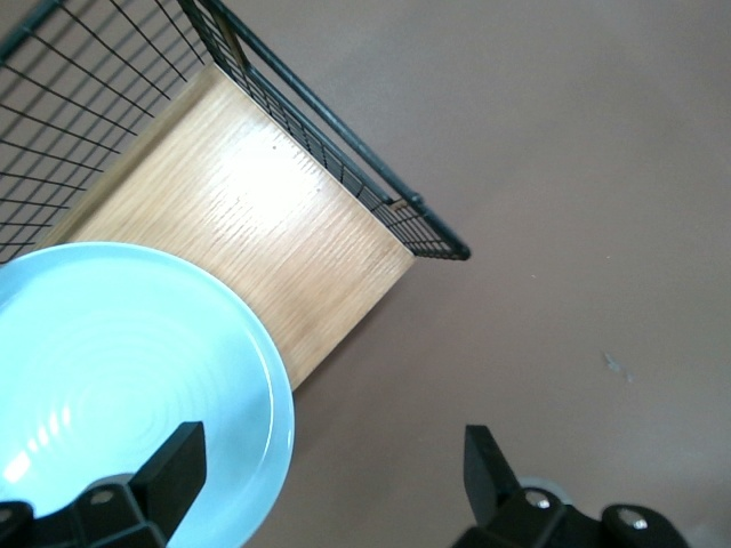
To point the jaws dead-on at the plate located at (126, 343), how much should they move horizontally and vertically in the end effector's frame? Report lengths in centimetres. Digits only. Use signs: + is right and down.
Answer:
[-11.8, -1.5]
What's the camera depth reading for the plate? Report lengths in centimetres. Digits only.
Answer:
23.5
